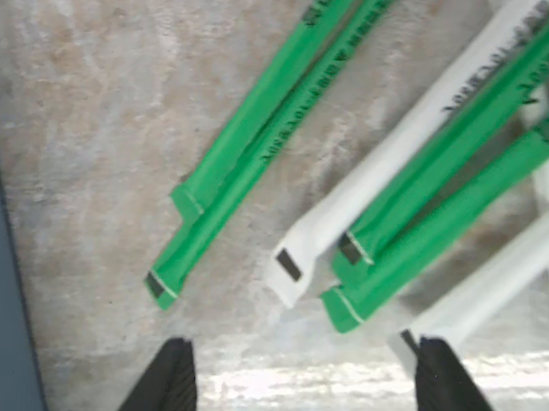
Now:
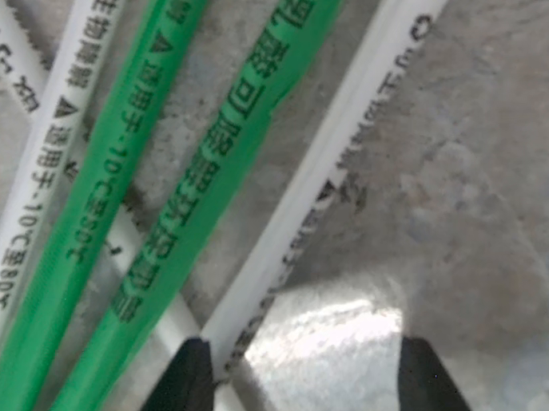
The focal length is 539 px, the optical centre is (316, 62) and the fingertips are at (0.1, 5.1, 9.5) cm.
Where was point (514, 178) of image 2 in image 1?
out of view
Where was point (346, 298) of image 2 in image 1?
out of view
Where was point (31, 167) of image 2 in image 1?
[513, 23]
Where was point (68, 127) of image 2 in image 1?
out of view
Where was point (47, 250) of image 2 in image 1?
[491, 85]
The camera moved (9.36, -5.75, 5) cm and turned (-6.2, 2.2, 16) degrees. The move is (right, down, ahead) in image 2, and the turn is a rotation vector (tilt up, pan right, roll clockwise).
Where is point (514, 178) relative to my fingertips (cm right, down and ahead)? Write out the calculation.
In image 1: out of view, so can't triangulate
Depth by eye ≈ 9.1 cm
Right of the camera ≈ 3.3 cm
Down from the camera ≈ 1.8 cm
From the fingertips = (right, down, depth) − fingertips = (3.3, 1.8, 9.1) − (0.1, 5.1, 9.5) = (3.2, -3.3, -0.4) cm
Between the fingers? no
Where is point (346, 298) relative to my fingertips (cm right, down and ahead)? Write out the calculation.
In image 1: out of view, so can't triangulate
Depth by eye ≈ 10.3 cm
Right of the camera ≈ 0.6 cm
Down from the camera ≈ 4.2 cm
From the fingertips = (right, down, depth) − fingertips = (0.6, 4.2, 10.3) − (0.1, 5.1, 9.5) = (0.5, -0.9, 0.8) cm
Between the fingers? maybe
